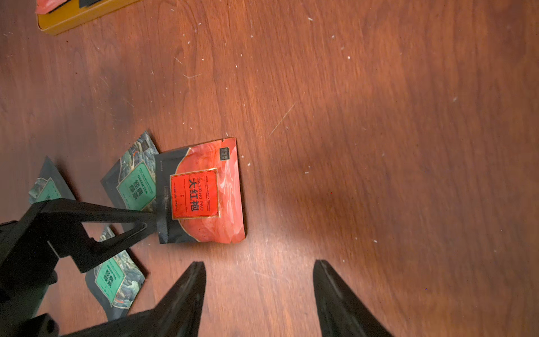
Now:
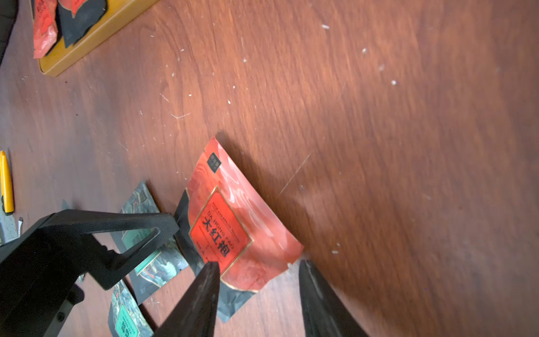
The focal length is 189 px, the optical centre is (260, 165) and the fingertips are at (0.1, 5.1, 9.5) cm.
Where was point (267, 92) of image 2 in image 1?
[266, 60]
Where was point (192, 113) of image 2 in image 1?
[203, 73]
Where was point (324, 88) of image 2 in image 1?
[307, 60]
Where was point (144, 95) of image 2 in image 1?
[158, 58]
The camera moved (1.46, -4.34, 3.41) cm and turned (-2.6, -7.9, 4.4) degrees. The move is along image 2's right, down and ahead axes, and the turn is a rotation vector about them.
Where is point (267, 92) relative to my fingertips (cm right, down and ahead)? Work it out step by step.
Same point in image 1: (266, 60)
Lens distortion: small, but non-square pixels can throw off triangulation
Estimated depth ~ 10.1 cm
Right of the camera ~ 0.4 cm
Down from the camera ~ -3.6 cm
Offset = (right, down, depth) - fingertips = (0.4, -3.6, 10.1) - (0.1, 5.1, 9.5) = (0.3, -8.7, 0.6) cm
Between the fingers? no
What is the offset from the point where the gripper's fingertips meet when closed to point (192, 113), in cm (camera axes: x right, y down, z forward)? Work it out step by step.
Same point in image 1: (203, 73)
Lens distortion: small, but non-square pixels can throw off triangulation
Estimated depth ~ 12.9 cm
Right of the camera ~ -4.6 cm
Down from the camera ~ -3.3 cm
Offset = (right, down, depth) - fingertips = (-4.6, -3.3, 12.9) - (0.1, 5.1, 9.5) = (-4.7, -8.4, 3.4) cm
Between the fingers? no
